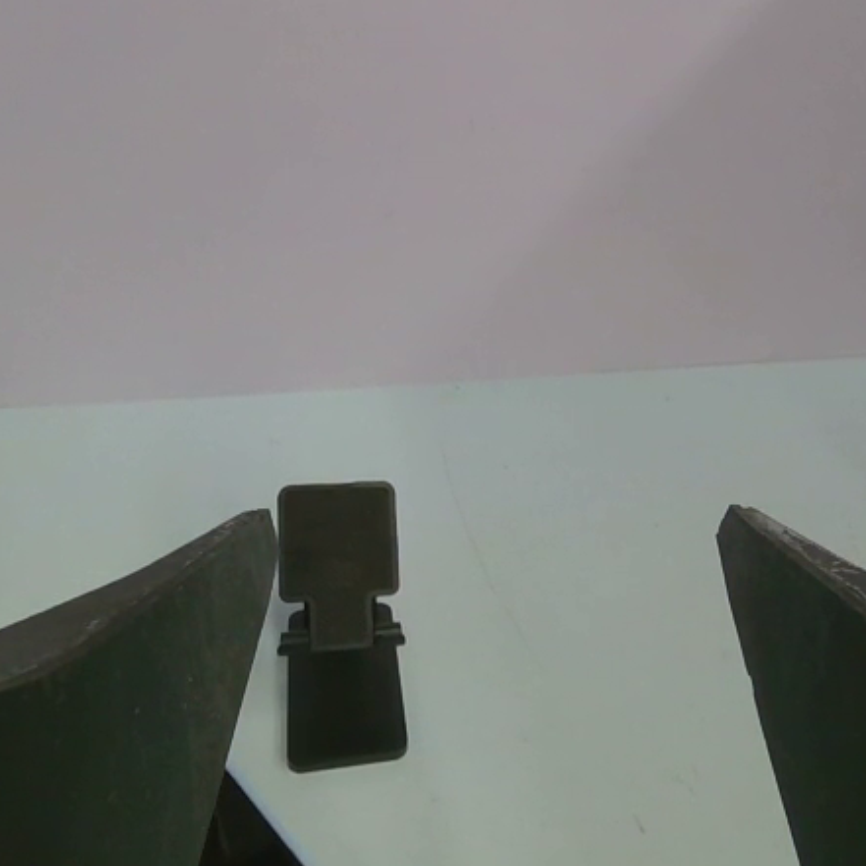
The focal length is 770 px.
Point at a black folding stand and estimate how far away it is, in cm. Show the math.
Pixel: (336, 527)
Endpoints: (336, 486), (345, 765)
Span in the image = sqrt((345 - 336)^2 + (765 - 486)^2) = 279 px
Physical span: about 16.1 cm
Depth = focal length * physical span / span in the image = 770 * 16.1 / 279 = 44.4 cm
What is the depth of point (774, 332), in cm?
85.6
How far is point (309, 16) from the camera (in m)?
0.555
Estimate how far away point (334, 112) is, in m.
0.599
